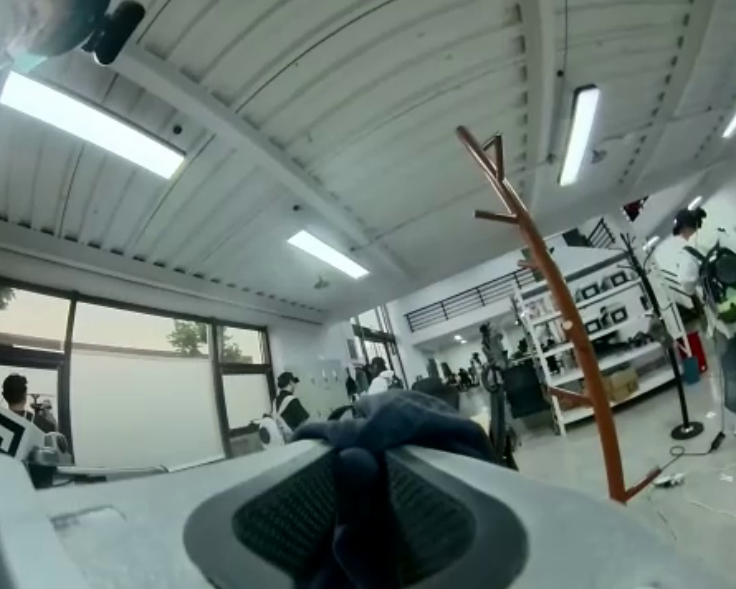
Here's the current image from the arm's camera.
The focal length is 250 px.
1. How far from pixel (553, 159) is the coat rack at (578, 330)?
About 2.768 meters, straight-line.
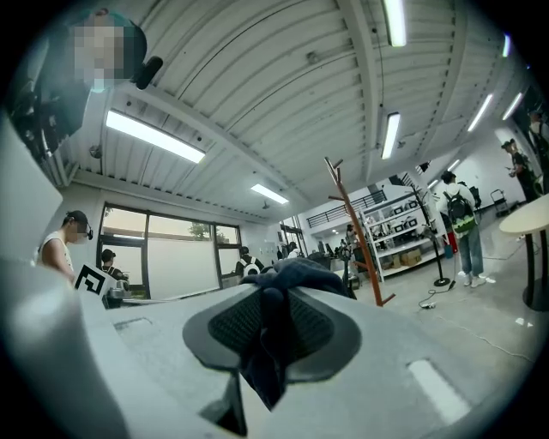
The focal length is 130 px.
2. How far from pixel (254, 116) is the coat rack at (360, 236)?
About 1.740 meters, straight-line.
